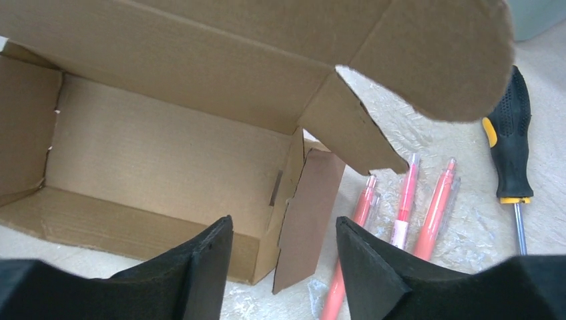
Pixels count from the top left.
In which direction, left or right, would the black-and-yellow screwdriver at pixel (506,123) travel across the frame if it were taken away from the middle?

right

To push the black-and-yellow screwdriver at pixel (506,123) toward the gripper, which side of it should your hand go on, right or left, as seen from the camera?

right

